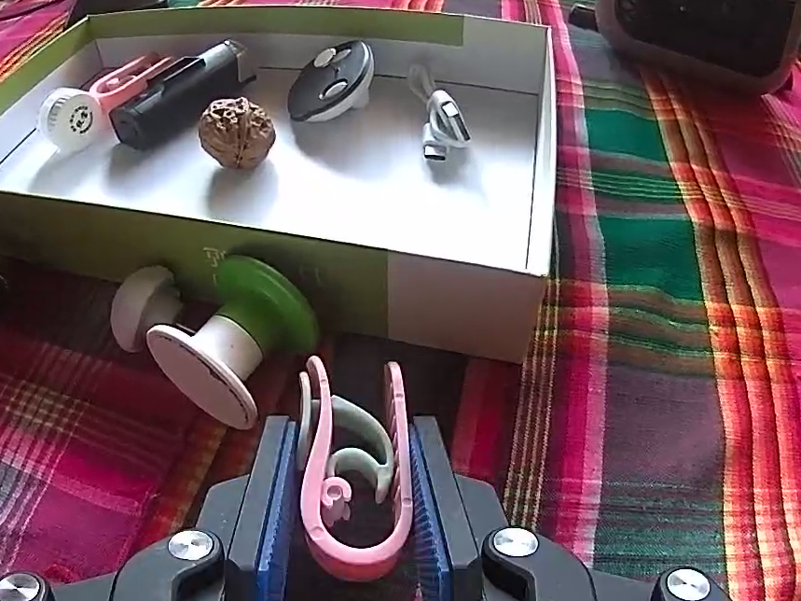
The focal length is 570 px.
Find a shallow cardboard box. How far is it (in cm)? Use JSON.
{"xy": [433, 285], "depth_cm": 13.1}
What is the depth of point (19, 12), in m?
0.401
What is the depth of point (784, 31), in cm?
19.3
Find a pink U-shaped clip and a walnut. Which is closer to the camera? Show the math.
Pink U-shaped clip: at (324, 491), depth ≈ 10.2 cm
Walnut: at (236, 129), depth ≈ 19.1 cm
Comparison: 10.2 < 19.1
Closer to the camera: pink U-shaped clip
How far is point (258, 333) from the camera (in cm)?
13.5
